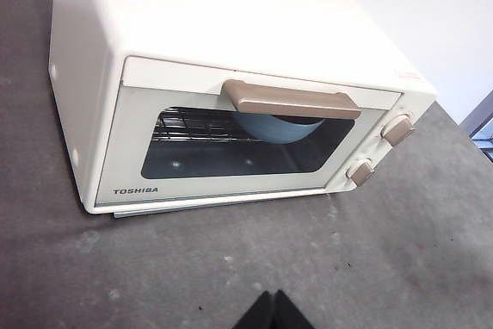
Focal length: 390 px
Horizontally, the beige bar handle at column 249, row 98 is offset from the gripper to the left.
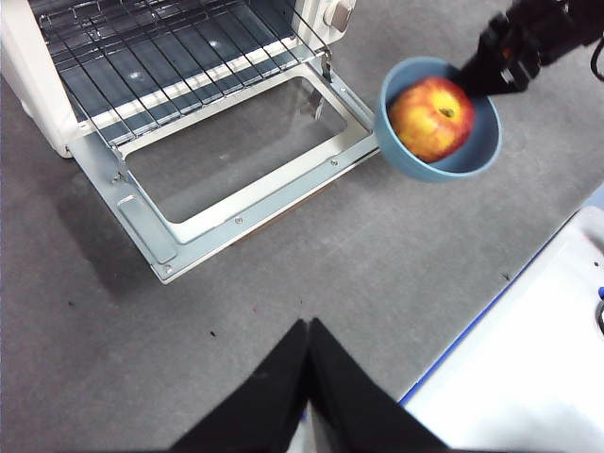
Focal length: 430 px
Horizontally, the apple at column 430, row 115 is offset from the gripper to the right.
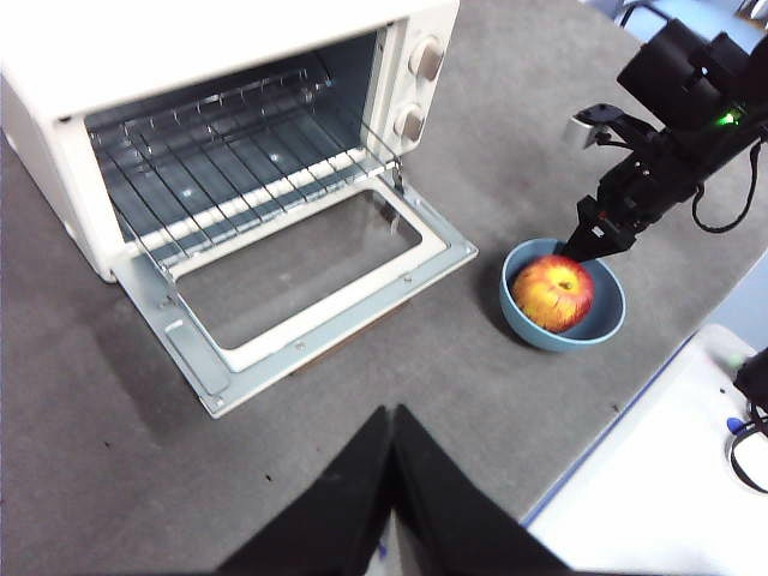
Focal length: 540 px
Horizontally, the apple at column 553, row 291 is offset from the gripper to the right.
